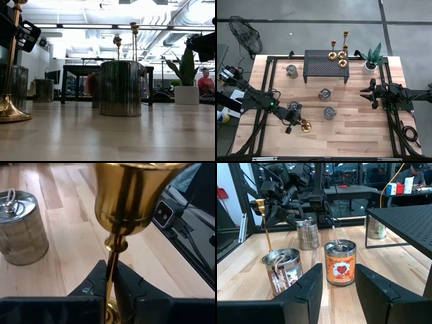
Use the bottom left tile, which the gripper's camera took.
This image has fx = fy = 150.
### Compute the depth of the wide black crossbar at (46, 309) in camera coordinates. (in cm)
around 3.4 cm

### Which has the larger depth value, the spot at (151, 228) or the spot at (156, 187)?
the spot at (151, 228)

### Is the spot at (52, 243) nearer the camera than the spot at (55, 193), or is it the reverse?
the spot at (52, 243)

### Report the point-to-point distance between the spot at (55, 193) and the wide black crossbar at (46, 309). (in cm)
around 40.3 cm

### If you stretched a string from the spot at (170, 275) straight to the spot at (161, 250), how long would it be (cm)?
around 5.6 cm

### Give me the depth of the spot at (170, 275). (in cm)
around 25.9 cm

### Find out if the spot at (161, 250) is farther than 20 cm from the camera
yes

